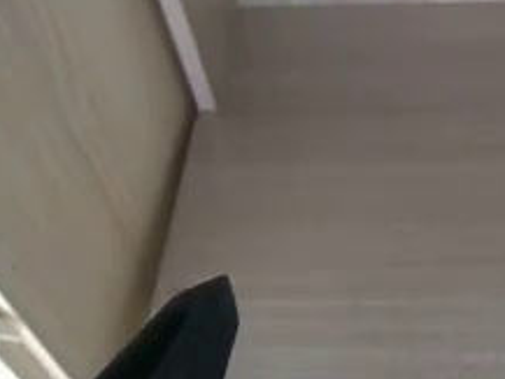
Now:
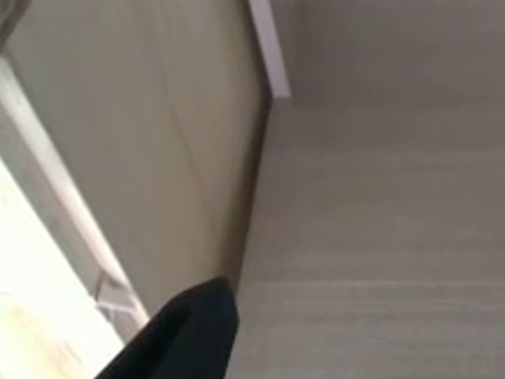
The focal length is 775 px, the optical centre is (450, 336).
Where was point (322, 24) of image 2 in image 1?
[254, 33]
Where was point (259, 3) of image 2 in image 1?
[174, 15]
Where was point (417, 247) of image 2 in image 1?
[336, 265]
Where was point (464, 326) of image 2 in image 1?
[379, 347]
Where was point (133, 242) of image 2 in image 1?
[17, 269]
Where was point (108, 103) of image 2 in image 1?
out of view
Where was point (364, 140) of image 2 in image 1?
[288, 154]
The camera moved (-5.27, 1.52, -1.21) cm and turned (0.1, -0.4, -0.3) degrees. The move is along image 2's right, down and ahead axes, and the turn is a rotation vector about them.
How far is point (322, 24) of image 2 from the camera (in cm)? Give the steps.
Match in image 1: (254, 33)
Lens distortion: small
Without the rotation = (254, 33) rotated by (-0.1, 0.4, 0.3) degrees = (261, 34)
Parallax in x = 261 − 322 = -61 px
Pixels from centre = 261 − 450 = -189 px
Depth = (focal length × move right − pixels from centre × move ahead) / parallax = (775 × (-5.27) − (-189) × (-1.21)) / (-61) = (-4084.25 − 228.69) / (-61) = -4312.94 / (-61) = 70.7 cm
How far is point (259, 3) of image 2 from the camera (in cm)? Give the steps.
Match in image 1: (174, 15)
Lens distortion: small
Without the rotation = (174, 15) rotated by (-0.1, 0.4, 0.3) degrees = (182, 16)
Parallax in x = 182 − 259 = -77 px
Pixels from centre = 182 − 450 = -268 px
Depth = (focal length × move right − pixels from centre × move ahead) / parallax = (775 × (-5.27) − (-268) × (-1.21)) / (-77) = (-4084.25 − 324.28) / (-77) = -4408.53 / (-77) = 57.3 cm
